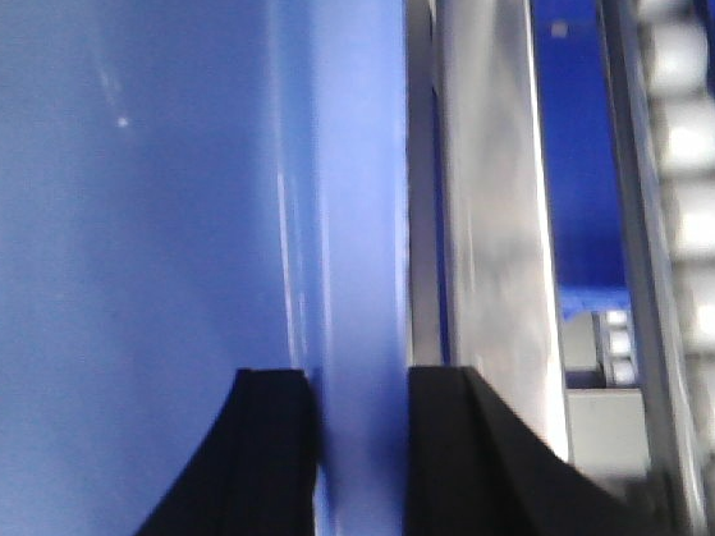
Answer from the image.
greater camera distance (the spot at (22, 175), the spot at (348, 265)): spot at (22, 175)
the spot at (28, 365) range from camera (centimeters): 18.1
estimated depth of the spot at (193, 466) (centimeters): 8.3
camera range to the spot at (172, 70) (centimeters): 19.5
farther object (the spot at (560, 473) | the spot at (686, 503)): spot at (686, 503)
